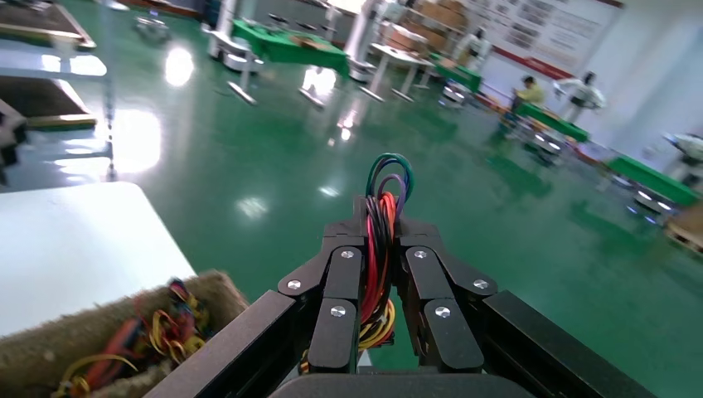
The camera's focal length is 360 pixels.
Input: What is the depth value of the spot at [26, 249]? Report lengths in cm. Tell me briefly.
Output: The spot at [26, 249] has a depth from the camera of 65.1 centimetres.
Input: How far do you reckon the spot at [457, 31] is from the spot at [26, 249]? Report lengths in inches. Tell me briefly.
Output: As the crow flies, the spot at [457, 31] to the spot at [26, 249] is 229.0 inches.
